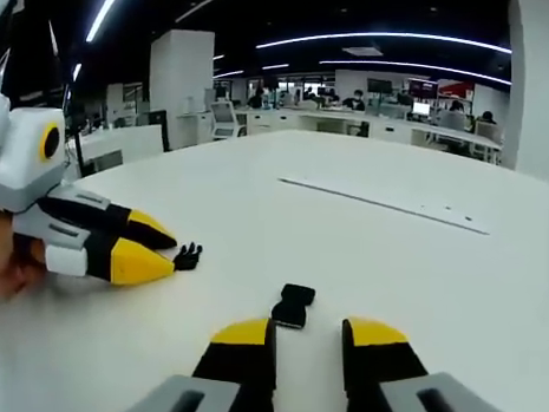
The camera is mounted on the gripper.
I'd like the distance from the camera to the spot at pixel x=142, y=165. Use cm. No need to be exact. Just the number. 52
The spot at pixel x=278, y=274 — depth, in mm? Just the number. 169
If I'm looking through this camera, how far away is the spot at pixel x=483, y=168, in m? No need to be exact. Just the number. 0.48
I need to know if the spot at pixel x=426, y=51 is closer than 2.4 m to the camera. No.
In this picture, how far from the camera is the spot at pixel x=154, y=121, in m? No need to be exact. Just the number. 4.13
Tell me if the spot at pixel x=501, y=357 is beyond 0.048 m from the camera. Yes.
